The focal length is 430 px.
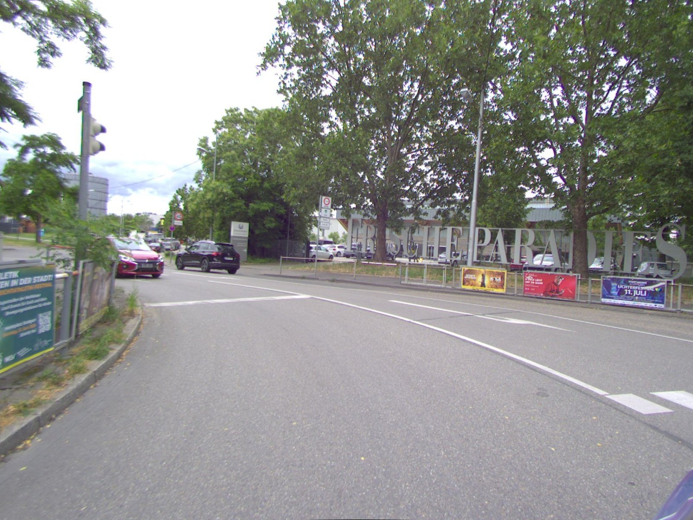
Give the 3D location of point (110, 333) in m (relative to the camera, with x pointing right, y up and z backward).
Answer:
(-3.08, -0.92, -5.73)

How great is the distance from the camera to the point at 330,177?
26560mm

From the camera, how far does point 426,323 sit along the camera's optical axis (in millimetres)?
8121

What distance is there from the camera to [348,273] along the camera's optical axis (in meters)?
24.1

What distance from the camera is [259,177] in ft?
122

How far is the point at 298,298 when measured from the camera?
11405 mm

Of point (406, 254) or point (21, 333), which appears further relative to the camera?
point (406, 254)

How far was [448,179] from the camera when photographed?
30.4m

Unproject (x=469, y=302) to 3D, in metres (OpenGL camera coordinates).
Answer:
(3.50, -1.16, -12.06)

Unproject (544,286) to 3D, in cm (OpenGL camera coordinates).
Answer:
(744, -96, -1589)

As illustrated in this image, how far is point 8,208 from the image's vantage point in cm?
5009

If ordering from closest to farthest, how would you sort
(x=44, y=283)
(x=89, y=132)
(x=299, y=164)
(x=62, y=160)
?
(x=44, y=283) < (x=89, y=132) < (x=299, y=164) < (x=62, y=160)

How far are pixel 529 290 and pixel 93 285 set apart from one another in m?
14.7

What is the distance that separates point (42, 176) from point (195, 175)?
2440cm

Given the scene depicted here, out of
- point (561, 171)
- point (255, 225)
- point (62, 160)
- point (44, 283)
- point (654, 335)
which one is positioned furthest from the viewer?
point (62, 160)

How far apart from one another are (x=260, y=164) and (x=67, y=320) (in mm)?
31617

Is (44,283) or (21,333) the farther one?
(44,283)

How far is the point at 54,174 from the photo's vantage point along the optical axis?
53.2 metres

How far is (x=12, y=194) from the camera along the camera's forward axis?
48804mm

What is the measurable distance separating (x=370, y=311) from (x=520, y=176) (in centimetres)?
1252

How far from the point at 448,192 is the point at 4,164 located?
53.5 m

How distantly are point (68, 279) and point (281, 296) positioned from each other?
6.98 m

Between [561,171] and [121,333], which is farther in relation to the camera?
[561,171]
